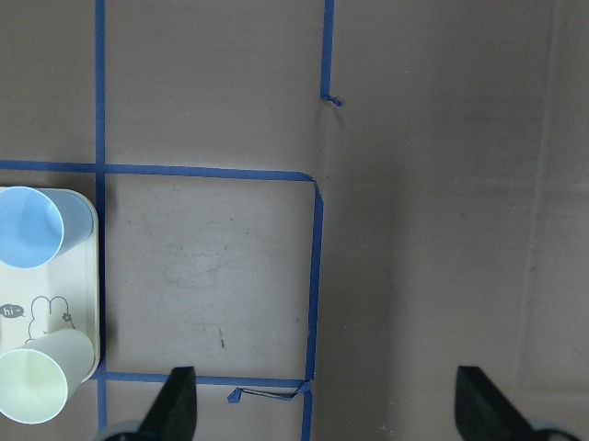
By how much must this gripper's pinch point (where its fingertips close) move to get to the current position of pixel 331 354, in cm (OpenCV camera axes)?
(2.8, 9.4, 33.1)

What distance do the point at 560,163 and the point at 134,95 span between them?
468mm

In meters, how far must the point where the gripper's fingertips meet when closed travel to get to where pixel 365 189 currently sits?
0.329

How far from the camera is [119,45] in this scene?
0.451 m

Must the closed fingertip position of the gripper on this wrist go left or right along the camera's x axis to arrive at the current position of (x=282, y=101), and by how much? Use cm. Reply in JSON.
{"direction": "left", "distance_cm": 2.8}

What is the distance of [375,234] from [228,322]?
193 millimetres

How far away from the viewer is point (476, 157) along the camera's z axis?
18.37 inches

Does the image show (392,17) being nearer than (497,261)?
Yes

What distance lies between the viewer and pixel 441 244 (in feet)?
1.566

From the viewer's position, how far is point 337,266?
479mm

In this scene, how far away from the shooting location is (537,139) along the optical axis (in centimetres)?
46.5

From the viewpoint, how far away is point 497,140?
0.465 meters

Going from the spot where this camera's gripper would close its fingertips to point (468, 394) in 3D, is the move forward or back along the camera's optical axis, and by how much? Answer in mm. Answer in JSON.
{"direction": "back", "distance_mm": 26}

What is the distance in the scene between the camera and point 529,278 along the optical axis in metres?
0.483

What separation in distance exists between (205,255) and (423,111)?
0.286m

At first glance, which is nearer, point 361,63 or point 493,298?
point 361,63

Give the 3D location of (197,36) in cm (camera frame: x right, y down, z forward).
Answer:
(-10.5, -19.7, 45.0)

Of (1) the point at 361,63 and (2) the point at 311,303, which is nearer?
(1) the point at 361,63

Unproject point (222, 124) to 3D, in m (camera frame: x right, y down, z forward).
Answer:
(-0.080, -0.106, 0.461)

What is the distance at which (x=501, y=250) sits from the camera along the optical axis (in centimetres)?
47.9

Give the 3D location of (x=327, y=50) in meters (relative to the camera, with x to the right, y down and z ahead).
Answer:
(0.032, -0.183, 0.452)

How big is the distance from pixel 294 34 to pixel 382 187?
0.189 meters

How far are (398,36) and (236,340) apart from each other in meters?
0.378

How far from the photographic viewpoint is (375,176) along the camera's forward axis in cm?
46.8

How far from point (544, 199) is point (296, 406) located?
366mm
